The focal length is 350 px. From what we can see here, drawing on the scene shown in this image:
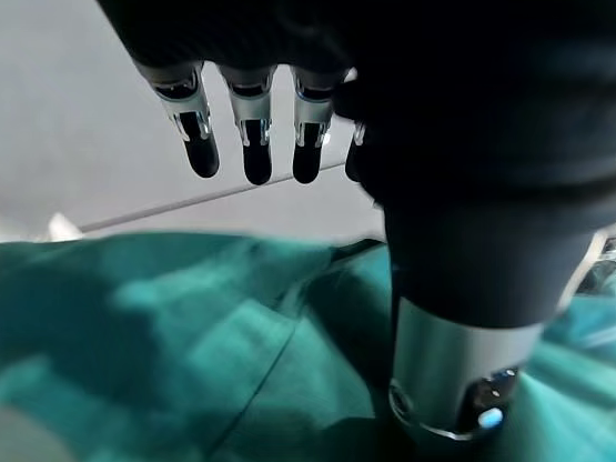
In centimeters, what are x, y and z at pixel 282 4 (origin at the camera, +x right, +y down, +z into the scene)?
(-0.5, -4.2, 6.8)

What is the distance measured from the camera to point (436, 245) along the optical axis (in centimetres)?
7.0

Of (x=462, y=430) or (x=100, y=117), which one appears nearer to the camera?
(x=462, y=430)

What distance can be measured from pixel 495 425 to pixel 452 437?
0.054 ft

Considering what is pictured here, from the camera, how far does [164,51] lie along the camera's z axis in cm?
9.1

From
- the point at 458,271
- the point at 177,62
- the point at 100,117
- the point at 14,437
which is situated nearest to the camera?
the point at 458,271

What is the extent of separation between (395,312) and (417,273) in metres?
0.024

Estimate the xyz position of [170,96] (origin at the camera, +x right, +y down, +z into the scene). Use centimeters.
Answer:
(-5.3, -5.2, 13.7)

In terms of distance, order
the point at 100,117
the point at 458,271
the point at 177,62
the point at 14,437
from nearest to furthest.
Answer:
the point at 458,271
the point at 177,62
the point at 14,437
the point at 100,117

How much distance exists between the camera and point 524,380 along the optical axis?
11.5 centimetres

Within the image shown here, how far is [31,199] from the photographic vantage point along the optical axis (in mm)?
659

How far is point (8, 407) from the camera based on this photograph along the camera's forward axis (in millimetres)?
134

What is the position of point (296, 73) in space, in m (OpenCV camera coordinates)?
(-0.004, -0.057, 0.130)

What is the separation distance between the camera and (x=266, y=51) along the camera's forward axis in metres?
0.085

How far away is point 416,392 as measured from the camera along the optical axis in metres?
0.100

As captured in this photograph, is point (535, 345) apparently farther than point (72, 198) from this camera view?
No

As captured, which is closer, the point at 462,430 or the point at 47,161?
the point at 462,430

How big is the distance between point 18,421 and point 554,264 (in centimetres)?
18.8

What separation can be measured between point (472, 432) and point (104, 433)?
129mm

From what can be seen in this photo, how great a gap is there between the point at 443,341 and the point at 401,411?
0.037 meters

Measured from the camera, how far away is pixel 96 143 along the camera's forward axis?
644 mm

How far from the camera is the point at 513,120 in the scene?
5.3 cm

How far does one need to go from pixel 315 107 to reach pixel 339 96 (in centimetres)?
6.8
